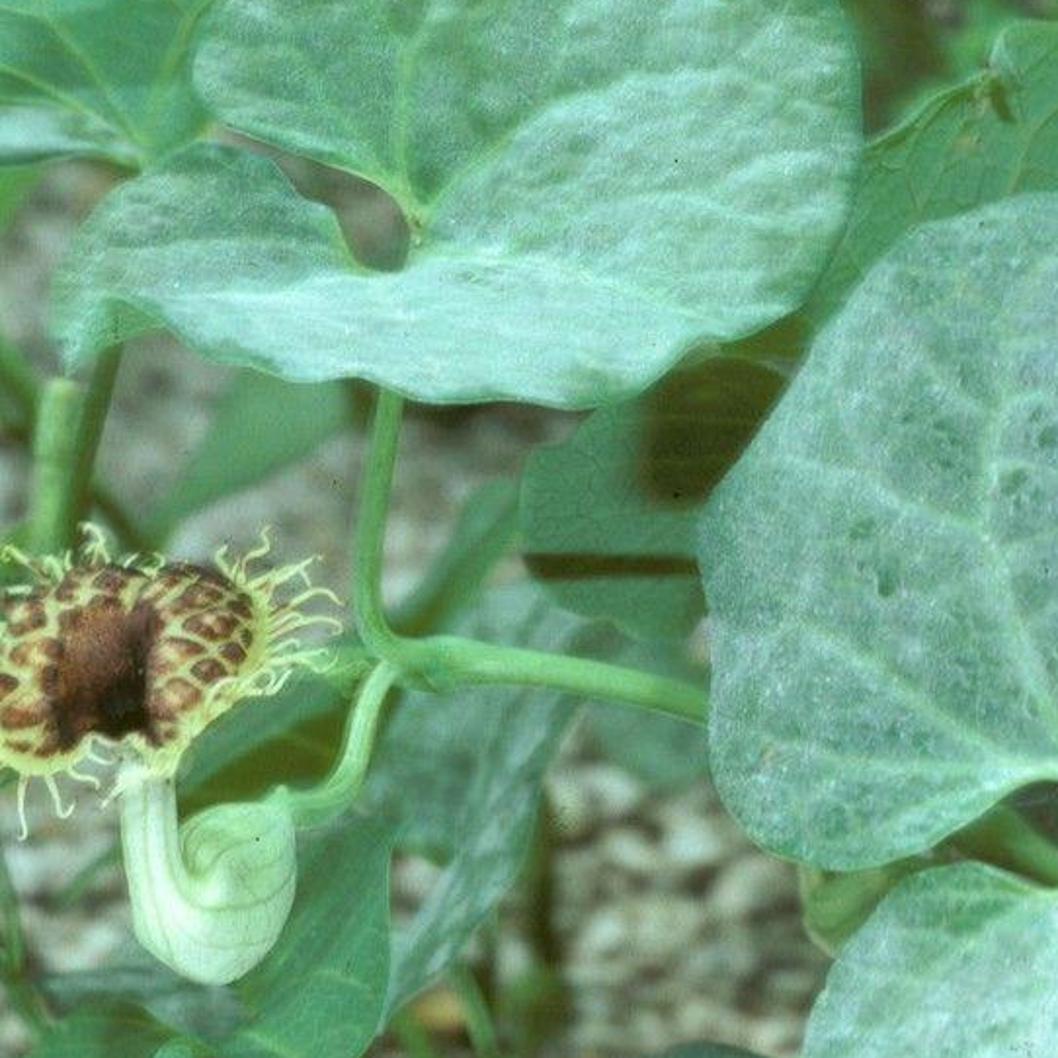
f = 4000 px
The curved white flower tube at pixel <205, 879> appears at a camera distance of 287 millimeters.
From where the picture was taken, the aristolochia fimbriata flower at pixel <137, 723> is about 289 millimeters away.
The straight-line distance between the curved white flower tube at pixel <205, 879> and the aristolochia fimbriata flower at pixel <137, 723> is 12 millimeters.
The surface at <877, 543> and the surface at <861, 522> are 2 millimeters apart.
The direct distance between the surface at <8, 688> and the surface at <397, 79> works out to 56 millimeters.
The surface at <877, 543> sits 289 millimeters from the camera.
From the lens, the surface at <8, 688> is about 286 millimeters away.
